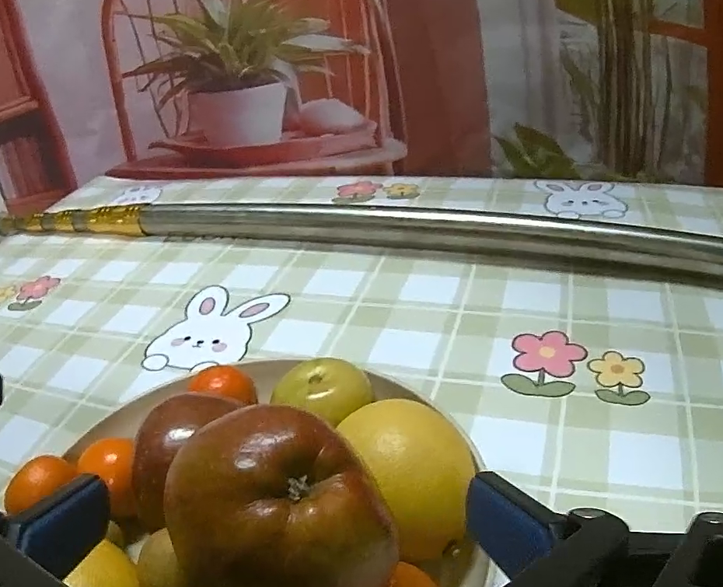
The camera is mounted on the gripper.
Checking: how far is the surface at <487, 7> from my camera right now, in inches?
Around 24.0 inches.
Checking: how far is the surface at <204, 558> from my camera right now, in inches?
Around 4.3 inches.
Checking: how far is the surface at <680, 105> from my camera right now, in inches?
Around 23.6 inches.
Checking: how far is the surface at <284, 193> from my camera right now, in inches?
Around 21.4 inches.
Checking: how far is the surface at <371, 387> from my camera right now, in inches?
Around 9.4 inches.
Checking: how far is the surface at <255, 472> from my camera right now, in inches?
Around 4.4 inches.
